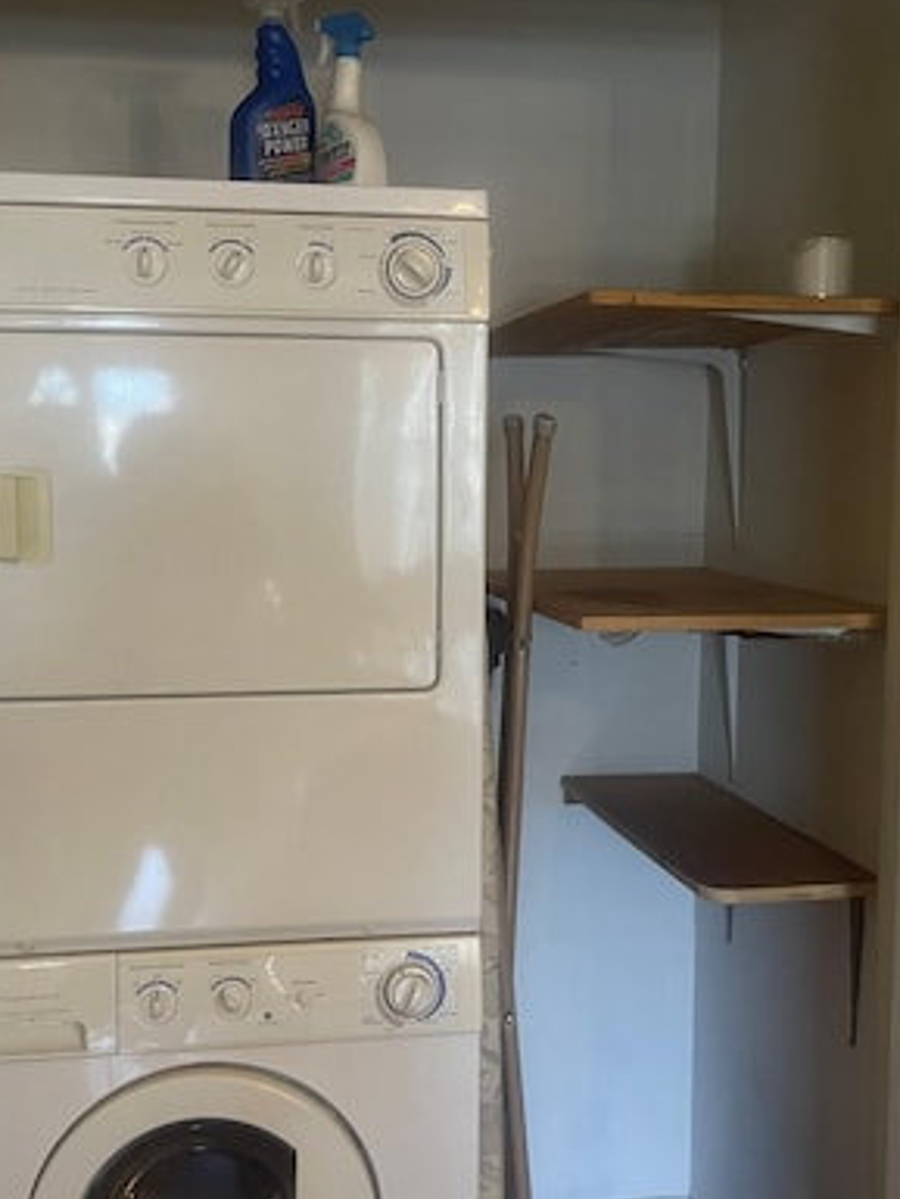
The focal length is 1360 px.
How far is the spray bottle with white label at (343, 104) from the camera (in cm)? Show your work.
Endpoints: (352, 11), (351, 185)
Real span ≈ 22.2 cm
Apparent span = √((352 − 351)² + (185 − 11)²) = 174 px
Depth = focal length × real span ÷ apparent span = 1360 × 22.2 ÷ 174 = 173.5 cm
